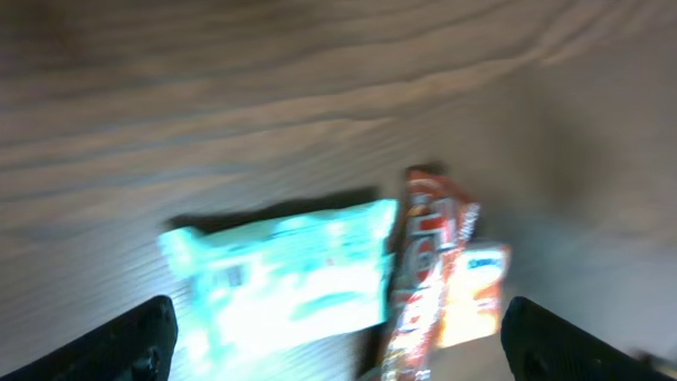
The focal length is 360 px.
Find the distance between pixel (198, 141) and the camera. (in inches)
I'd say 7.2 inches.
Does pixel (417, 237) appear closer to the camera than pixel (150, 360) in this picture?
No
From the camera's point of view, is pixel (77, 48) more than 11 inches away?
No
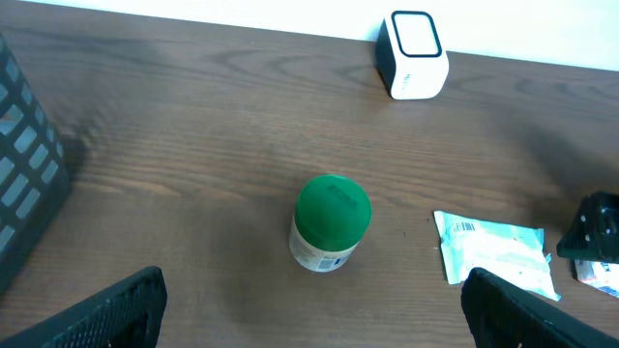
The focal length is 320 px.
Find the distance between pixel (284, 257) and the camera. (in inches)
I'd say 12.8 inches.
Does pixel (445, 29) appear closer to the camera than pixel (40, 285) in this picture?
No
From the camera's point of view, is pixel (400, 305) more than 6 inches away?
Yes
